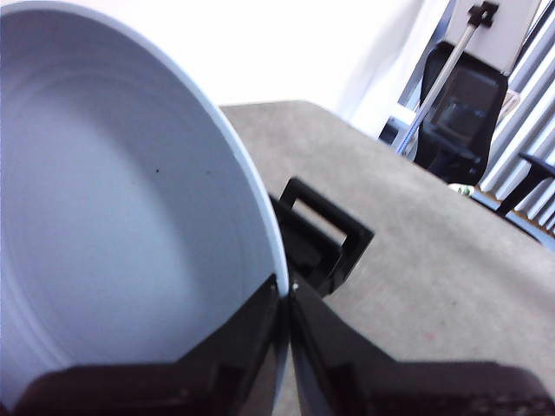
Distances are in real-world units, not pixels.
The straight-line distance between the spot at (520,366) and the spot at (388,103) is 1192 mm.
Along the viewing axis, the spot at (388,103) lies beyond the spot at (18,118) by 1338 mm.
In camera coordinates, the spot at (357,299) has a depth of 458 mm.
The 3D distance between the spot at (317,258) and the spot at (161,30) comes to 421 mm.
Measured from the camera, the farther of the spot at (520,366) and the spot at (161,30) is the spot at (161,30).
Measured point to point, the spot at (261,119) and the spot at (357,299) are 459 mm apart.
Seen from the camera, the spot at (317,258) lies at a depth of 419 mm.
